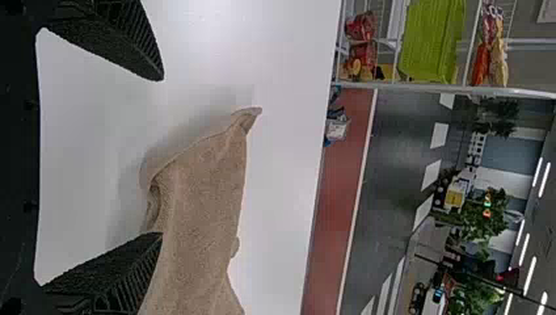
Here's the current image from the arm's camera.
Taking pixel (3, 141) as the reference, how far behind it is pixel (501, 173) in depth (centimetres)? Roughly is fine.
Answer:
962 cm
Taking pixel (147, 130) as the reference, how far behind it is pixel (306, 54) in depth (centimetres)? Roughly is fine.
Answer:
17 cm
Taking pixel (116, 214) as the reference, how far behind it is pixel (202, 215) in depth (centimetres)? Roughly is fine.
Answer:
8 cm
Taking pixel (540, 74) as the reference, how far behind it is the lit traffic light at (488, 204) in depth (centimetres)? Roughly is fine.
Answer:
639 cm
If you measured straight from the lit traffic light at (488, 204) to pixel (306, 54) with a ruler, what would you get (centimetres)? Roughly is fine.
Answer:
956 cm
